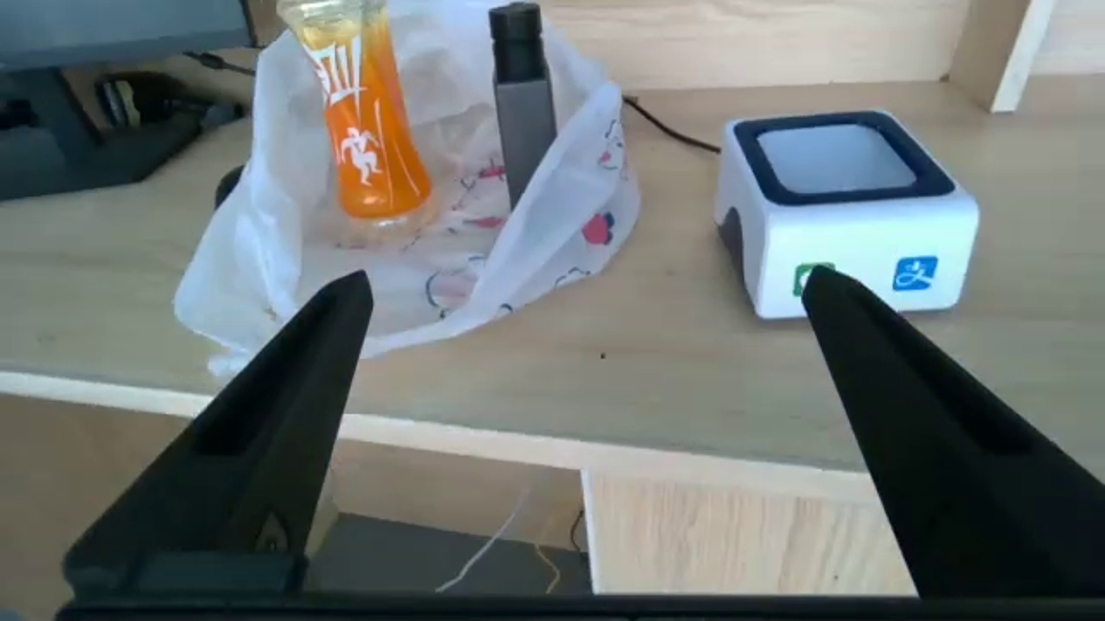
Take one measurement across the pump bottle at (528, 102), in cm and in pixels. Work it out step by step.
Actual size ≈ 3.5 cm
Opposite edges: (496, 107), (550, 100)
Size in pixels = √((550 - 496)² + (107 - 100)²) = 54 px
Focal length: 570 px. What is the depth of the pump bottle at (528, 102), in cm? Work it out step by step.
Distance from the camera = focal length × actual size / size in pixels = 570 × 3.5 / 54 = 36.9 cm
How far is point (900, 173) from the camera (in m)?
0.293
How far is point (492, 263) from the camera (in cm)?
30.7
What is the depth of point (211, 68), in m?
0.717
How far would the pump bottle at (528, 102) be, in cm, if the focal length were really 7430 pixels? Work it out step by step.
Distance from the camera = focal length × actual size / size in pixels = 7430 × 3.5 / 54 = 481.6 cm
